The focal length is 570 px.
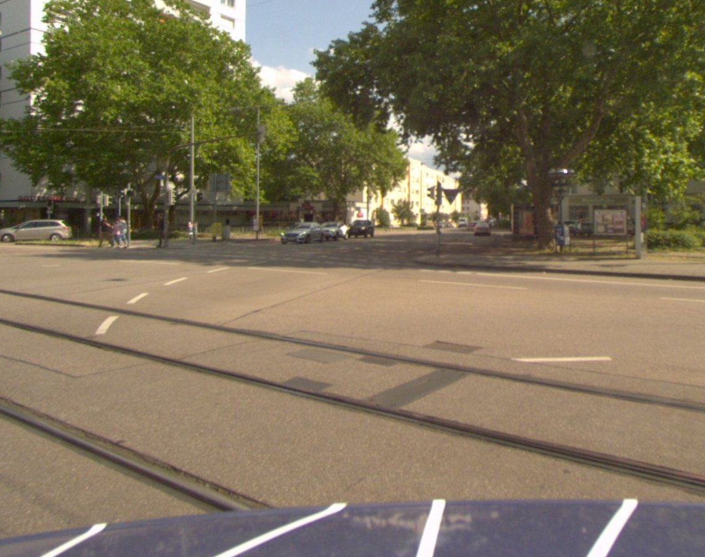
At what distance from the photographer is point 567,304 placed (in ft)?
38.3

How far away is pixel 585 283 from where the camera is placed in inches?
631

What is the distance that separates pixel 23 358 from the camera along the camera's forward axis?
7.61m

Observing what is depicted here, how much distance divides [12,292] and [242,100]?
3850 centimetres

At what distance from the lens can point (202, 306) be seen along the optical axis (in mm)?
11514

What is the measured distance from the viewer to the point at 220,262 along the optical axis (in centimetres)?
2226

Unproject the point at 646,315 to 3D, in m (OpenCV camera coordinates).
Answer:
(5.56, 0.71, 10.02)

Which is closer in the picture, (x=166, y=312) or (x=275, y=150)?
(x=166, y=312)

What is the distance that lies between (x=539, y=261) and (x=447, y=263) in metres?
4.50

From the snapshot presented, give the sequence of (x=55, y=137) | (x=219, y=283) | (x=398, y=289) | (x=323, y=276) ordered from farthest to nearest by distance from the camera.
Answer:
(x=55, y=137)
(x=323, y=276)
(x=219, y=283)
(x=398, y=289)

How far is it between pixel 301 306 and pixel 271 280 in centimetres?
474

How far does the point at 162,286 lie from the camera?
15.6 meters

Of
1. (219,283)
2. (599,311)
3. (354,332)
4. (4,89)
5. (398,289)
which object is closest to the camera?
(354,332)

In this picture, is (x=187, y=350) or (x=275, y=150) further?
(x=275, y=150)

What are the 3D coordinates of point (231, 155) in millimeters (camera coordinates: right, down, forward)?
(-9299, -10043, 46949)

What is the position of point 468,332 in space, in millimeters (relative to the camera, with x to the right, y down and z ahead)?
(1828, 801, 8582)

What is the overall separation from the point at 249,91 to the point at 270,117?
3.03 metres

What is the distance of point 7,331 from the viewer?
9.45 metres

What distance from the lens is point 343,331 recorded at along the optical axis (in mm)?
8649

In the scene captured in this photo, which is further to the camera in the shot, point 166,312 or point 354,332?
point 166,312

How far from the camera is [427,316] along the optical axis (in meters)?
9.87

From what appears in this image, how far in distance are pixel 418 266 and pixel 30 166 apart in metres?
39.8

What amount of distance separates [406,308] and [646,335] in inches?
171
